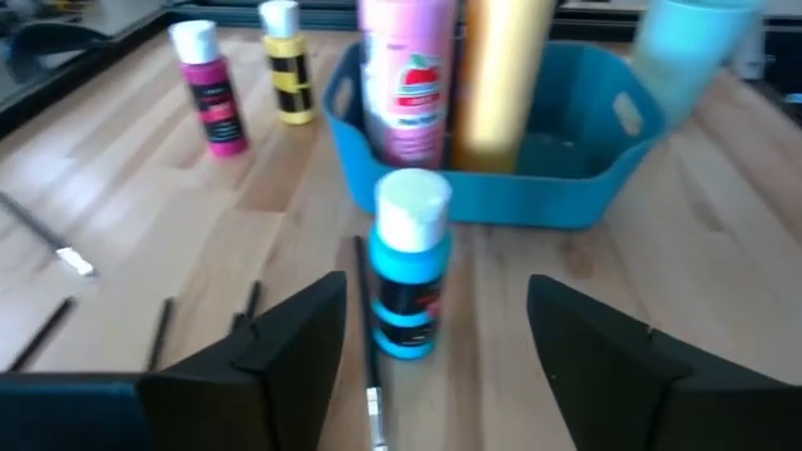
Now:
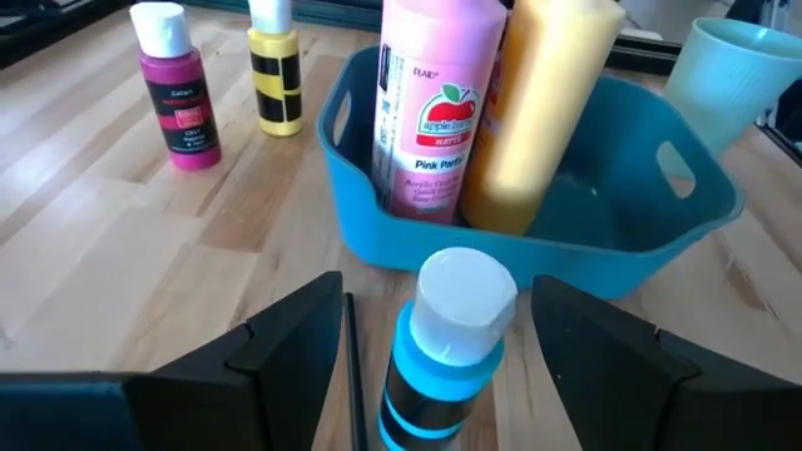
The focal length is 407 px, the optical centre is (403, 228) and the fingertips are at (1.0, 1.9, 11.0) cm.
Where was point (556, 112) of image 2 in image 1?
[514, 67]
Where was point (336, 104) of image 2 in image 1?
[334, 84]
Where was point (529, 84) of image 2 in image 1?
[487, 49]
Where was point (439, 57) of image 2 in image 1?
[404, 32]
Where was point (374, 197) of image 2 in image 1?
[369, 151]
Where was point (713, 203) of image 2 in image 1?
[649, 129]
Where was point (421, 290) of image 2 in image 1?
[384, 199]
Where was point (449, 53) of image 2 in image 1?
[411, 28]
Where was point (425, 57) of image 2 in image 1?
[393, 33]
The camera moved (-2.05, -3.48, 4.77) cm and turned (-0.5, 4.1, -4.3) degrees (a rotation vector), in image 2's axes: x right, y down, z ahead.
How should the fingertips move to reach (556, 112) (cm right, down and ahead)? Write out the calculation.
Match in image 1: (514, 67)
Lens distortion: small
With the camera's turn undone = (514, 67) rotated by (0.5, -4.1, 4.3) degrees = (495, 73)
Disparity in x = 495 - 556 = -61 px
Pixels from centre = 495 - 403 = 92 px
Depth = (focal length · move right - pixels from centre · move ahead) / disparity = (407 · (-2.05) - 92 · 4.77) / (-61) = (-834.35 - 438.84) / (-61) = -1273.19 / (-61) = 20.9 cm
Right of the camera = (x - centre x) · depth / focal length = (556 - 403) · 20.9 / 407 = 7.9 cm
Down from the camera = (y - centre y) · depth / focal length = (112 - 228) · 20.9 / 407 = -6.0 cm
From the fingertips = (right, down, depth) - fingertips = (7.9, -6.0, 20.9) - (1.0, 1.9, 11.0) = (6.9, -7.9, 9.9) cm
Is that point where the fingertips would close? no
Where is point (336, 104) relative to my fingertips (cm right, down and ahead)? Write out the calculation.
Match in image 1: (334, 84)
Lens distortion: small
With the camera's turn undone = (334, 84) rotated by (0.5, -4.1, 4.3) degrees = (315, 72)
Disparity in y = 72 - 104 = -32 px
Pixels from centre = 72 - 228 = -156 px
Depth = (focal length · move down - pixels from centre · move ahead) / disparity = (407 · (-3.48) - (-156) · 4.77) / (-32) = (-1416.36 - (-744.12)) / (-32) = -672.24 / (-32) = 21.0 cm
Right of the camera = (x - centre x) · depth / focal length = (336 - 403) · 21.0 / 407 = -3.5 cm
Down from the camera = (y - centre y) · depth / focal length = (104 - 228) · 21.0 / 407 = -6.4 cm
From the fingertips = (right, down, depth) - fingertips = (-3.5, -6.4, 21.0) - (1.0, 1.9, 11.0) = (-4.5, -8.3, 10.0) cm
Is that point where the fingertips would close? no
